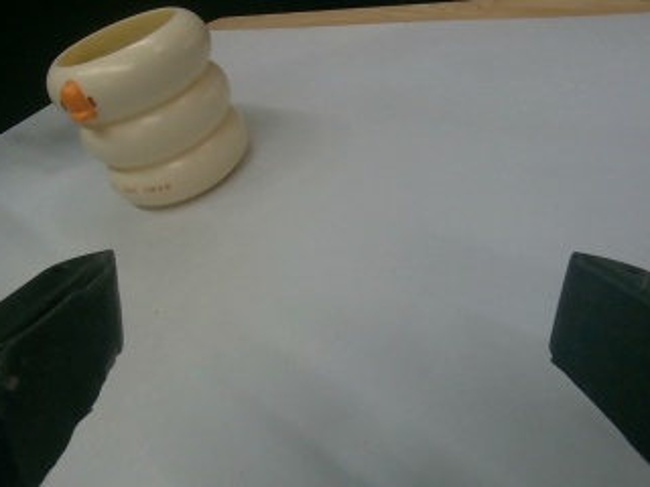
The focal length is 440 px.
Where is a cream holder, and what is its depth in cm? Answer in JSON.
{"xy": [137, 84], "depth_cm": 23.5}
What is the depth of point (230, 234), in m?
0.26
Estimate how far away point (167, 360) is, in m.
0.20
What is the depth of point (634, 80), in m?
0.25
